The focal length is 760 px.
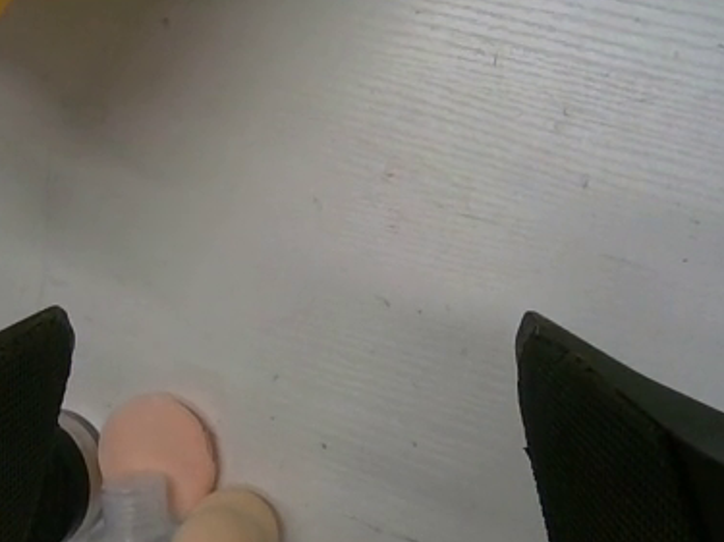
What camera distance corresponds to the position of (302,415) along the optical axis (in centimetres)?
32.6

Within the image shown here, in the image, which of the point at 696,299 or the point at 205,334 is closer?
the point at 696,299

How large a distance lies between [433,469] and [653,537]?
0.739ft

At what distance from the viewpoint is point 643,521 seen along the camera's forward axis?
3.67 inches

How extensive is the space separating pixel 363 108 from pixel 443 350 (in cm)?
10.5

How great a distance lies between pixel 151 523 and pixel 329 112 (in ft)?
0.618

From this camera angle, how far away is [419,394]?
0.311 meters

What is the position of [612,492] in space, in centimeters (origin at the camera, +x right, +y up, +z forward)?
(3.3, -2.9, 10.3)

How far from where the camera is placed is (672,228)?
0.284 metres

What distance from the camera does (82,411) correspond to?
357 millimetres

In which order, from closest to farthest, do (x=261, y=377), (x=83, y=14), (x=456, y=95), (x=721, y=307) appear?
(x=721, y=307)
(x=456, y=95)
(x=261, y=377)
(x=83, y=14)

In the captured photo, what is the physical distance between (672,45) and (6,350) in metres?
0.258

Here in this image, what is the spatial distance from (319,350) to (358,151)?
0.086m

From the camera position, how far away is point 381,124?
0.314 metres

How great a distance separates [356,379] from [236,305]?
0.062 metres

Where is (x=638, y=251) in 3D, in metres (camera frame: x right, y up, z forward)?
(0.103, 0.007, 0.288)

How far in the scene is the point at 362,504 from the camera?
1.045 feet

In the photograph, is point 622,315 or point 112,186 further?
point 112,186

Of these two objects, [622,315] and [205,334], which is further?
[205,334]

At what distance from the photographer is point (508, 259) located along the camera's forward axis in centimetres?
30.1

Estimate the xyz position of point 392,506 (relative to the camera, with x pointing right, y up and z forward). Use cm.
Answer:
(1.2, -9.7, 31.5)

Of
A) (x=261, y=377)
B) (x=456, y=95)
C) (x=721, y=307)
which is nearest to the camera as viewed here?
(x=721, y=307)

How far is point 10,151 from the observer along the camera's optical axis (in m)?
0.366
